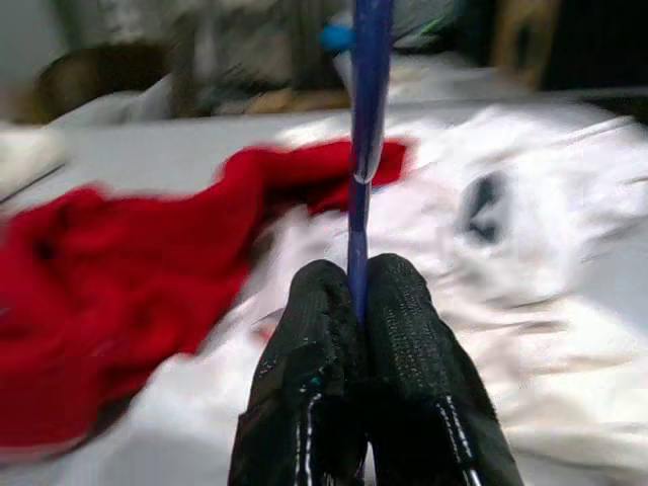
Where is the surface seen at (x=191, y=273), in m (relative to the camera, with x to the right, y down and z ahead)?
(-0.087, 0.023, 0.281)

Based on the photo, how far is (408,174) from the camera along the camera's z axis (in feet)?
1.420

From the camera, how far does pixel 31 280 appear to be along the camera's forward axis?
8.94 inches

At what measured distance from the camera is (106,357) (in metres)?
0.215

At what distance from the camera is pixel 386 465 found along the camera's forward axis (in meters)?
0.061

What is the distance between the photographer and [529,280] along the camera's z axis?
28.7cm

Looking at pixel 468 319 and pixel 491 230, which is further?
pixel 491 230

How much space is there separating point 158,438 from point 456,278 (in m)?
0.200

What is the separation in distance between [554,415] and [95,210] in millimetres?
292

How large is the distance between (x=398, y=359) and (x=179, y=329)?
0.222 m

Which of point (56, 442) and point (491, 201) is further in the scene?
point (491, 201)

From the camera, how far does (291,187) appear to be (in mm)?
371

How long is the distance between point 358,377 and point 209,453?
0.179 m

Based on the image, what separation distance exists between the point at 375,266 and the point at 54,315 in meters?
0.201

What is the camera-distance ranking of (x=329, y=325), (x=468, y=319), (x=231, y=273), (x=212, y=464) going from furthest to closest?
(x=231, y=273), (x=468, y=319), (x=212, y=464), (x=329, y=325)

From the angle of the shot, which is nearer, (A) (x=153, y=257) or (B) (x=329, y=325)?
(B) (x=329, y=325)

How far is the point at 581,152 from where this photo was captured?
1.725 ft

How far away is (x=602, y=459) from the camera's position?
0.194m

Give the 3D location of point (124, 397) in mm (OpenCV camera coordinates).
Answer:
(-117, 94, 247)

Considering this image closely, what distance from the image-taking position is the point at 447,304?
26.3 cm

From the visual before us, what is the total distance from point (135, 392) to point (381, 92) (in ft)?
0.810

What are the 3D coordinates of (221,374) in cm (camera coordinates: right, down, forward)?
(-5.5, 7.5, 23.1)

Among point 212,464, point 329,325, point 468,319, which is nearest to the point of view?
point 329,325
